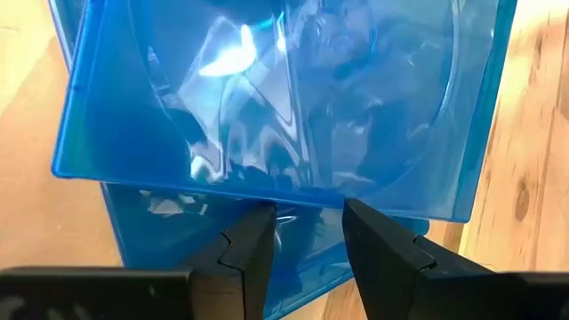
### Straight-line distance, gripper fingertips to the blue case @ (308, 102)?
0.045 m

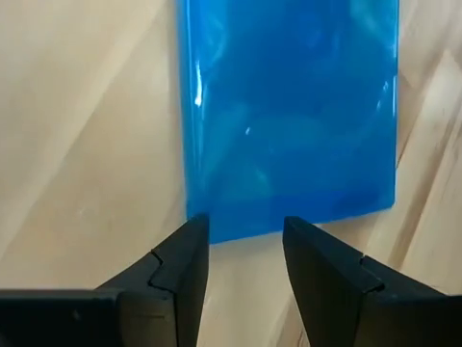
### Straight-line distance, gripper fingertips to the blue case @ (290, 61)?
0.090 m

